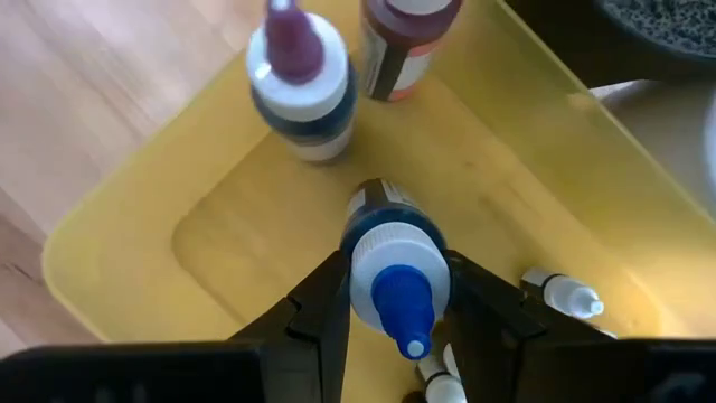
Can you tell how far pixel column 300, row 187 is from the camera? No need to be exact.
8 in
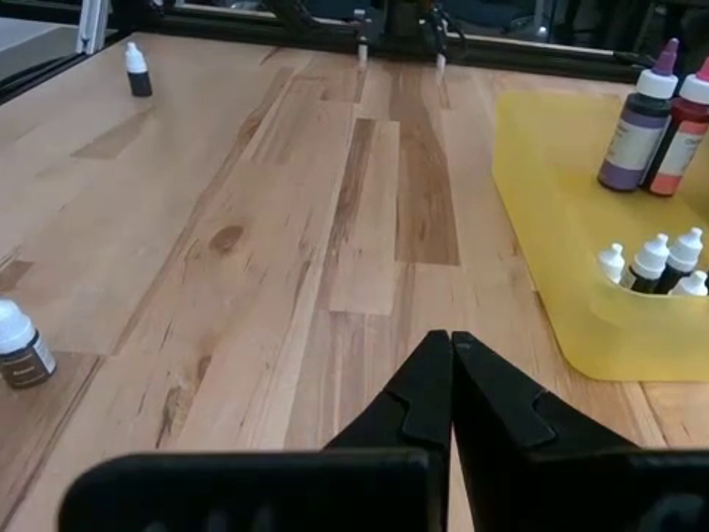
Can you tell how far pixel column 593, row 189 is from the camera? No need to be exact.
16 in
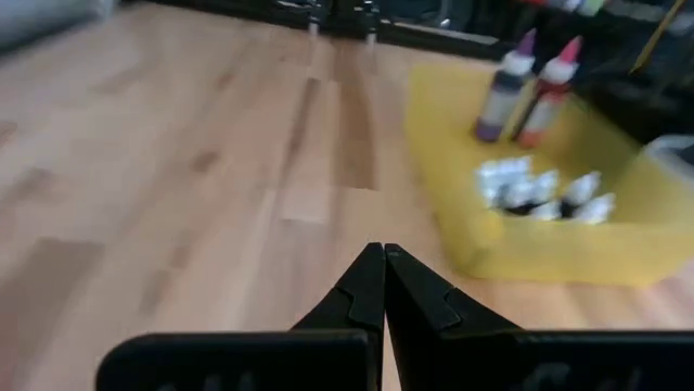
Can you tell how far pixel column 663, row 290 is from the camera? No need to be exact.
11 in
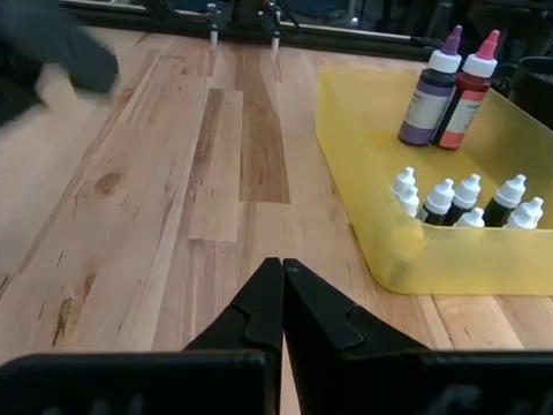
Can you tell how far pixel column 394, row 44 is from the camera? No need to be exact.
28 in
